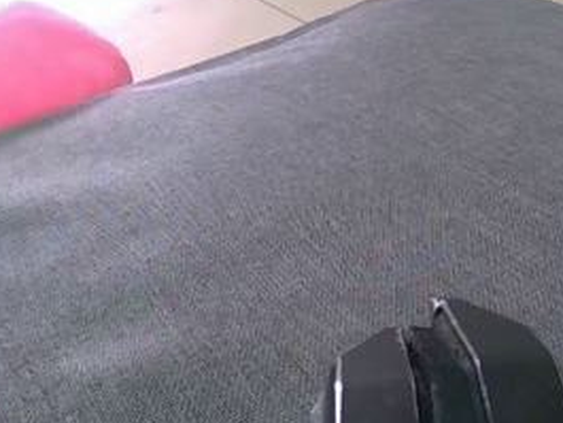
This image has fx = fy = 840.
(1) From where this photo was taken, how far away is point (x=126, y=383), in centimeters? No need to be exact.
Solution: 12 cm
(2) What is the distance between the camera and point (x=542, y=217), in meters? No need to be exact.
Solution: 0.14 m
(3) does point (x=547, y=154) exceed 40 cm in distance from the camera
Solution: no
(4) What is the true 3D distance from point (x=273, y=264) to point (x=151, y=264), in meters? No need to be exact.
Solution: 0.02 m
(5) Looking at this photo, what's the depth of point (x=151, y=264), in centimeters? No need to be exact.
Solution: 14 cm
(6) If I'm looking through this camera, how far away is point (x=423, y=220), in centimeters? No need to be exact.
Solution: 14 cm
